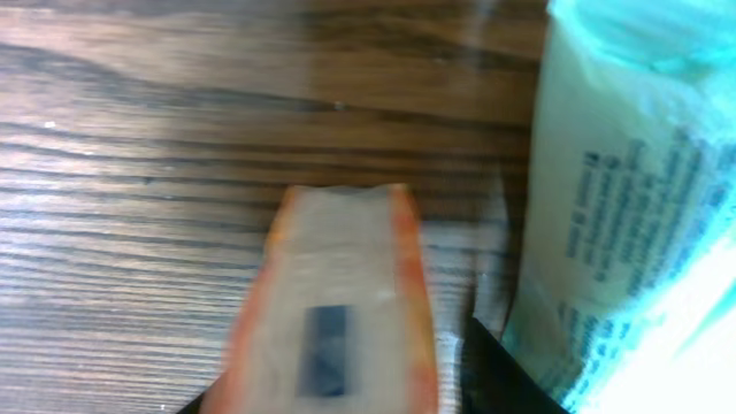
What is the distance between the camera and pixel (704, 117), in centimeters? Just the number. 4.1
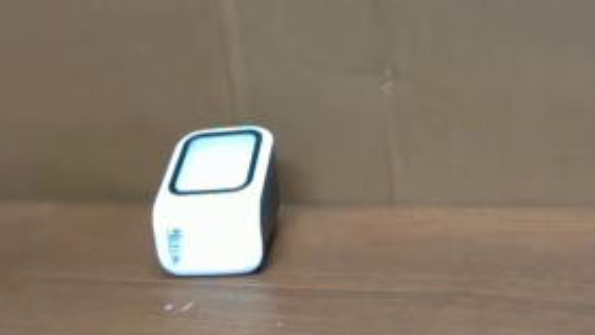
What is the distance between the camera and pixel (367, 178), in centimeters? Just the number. 65.4
